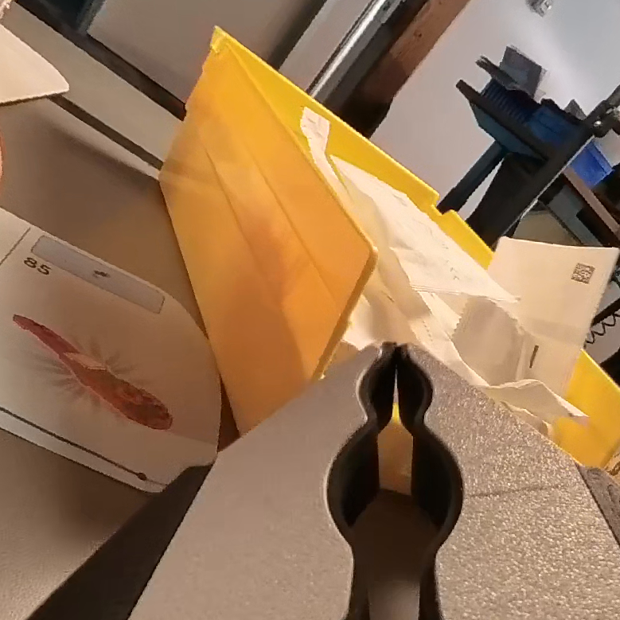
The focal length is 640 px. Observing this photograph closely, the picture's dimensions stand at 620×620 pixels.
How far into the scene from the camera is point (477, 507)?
83mm

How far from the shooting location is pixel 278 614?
2.77 inches

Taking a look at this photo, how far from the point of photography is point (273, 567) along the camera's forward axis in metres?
0.08

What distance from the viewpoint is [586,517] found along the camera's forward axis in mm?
79

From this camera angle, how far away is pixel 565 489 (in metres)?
0.09

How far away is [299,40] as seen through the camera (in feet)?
13.80

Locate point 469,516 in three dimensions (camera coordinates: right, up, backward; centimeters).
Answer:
(2.2, -2.9, -8.2)

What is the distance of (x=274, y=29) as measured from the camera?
4.16 metres

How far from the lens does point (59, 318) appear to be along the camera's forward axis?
0.858 feet

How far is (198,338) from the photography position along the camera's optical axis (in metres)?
0.32
